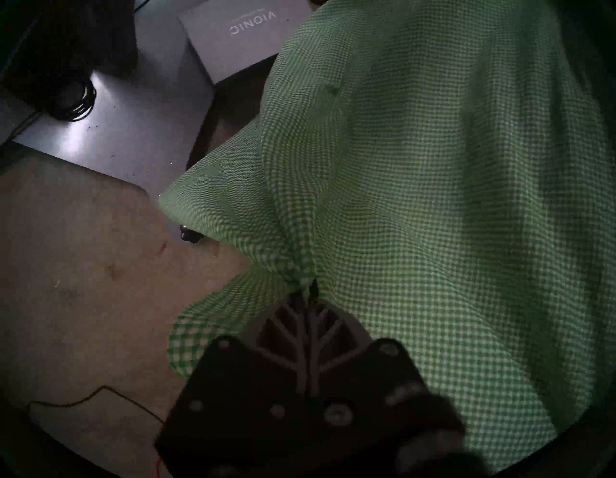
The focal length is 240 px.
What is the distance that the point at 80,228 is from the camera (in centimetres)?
53.9

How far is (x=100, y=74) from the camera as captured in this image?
424mm

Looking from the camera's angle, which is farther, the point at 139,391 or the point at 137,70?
the point at 139,391

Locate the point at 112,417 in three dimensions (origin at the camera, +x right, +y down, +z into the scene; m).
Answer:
(-0.678, 0.647, 0.622)

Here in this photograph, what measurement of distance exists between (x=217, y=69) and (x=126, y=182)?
0.367 meters

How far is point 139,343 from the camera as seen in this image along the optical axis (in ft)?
2.182

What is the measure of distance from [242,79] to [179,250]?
19.91 inches

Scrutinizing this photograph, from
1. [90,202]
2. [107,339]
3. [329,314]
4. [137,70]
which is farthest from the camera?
[107,339]

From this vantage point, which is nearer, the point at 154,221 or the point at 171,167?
the point at 171,167

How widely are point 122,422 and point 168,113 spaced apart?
1.029 m

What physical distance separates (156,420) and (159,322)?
41.6 cm

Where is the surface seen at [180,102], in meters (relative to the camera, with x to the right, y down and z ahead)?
(-0.296, -0.314, 0.512)

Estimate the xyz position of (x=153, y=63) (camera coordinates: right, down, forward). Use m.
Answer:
(-0.357, -0.406, 0.466)

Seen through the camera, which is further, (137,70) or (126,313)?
(126,313)

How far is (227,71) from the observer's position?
1.588 ft

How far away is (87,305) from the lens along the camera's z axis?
1.894 ft

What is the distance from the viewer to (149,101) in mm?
490

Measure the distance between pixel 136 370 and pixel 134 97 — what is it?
31.89 inches

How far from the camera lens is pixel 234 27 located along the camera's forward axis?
447 mm

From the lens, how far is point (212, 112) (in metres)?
0.568

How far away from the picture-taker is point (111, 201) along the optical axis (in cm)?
55.9

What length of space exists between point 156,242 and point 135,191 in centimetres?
15.5

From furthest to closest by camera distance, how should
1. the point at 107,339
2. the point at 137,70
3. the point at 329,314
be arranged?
1. the point at 107,339
2. the point at 137,70
3. the point at 329,314
